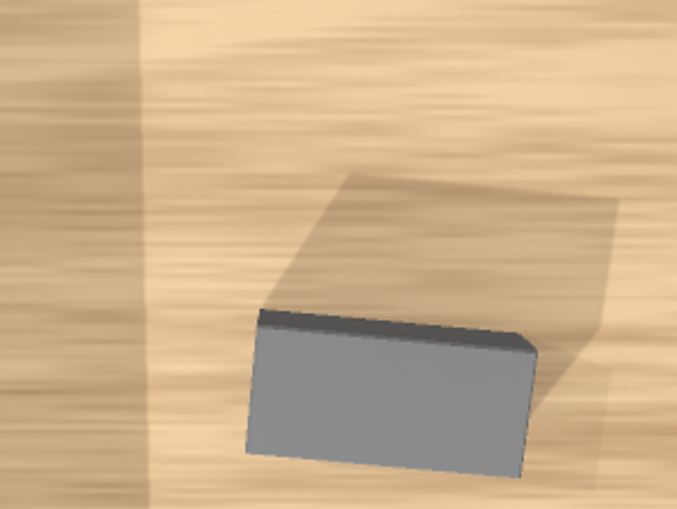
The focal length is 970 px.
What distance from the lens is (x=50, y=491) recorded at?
258mm

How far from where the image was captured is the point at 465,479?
0.859ft

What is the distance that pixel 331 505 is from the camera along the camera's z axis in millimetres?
261

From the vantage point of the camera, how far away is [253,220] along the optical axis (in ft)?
0.822

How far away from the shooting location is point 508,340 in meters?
0.245

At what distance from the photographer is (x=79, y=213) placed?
0.249m

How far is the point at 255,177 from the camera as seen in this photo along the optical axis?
0.249 metres

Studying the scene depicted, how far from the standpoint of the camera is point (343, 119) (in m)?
0.248
